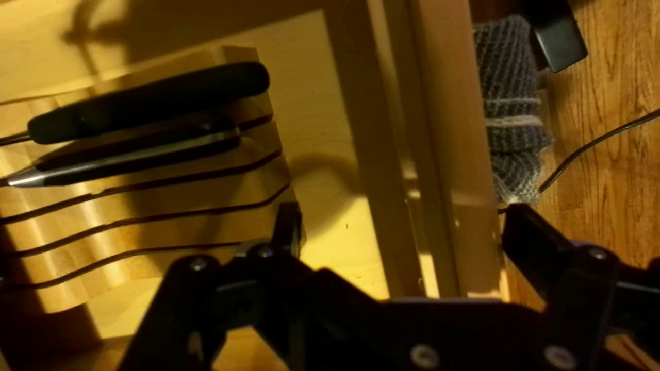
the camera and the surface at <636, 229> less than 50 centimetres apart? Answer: No
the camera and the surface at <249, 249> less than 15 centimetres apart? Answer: Yes
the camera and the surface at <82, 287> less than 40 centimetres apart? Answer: Yes
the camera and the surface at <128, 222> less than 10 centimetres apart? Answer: No
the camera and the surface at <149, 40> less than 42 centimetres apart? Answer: Yes
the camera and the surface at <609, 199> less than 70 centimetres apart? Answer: No
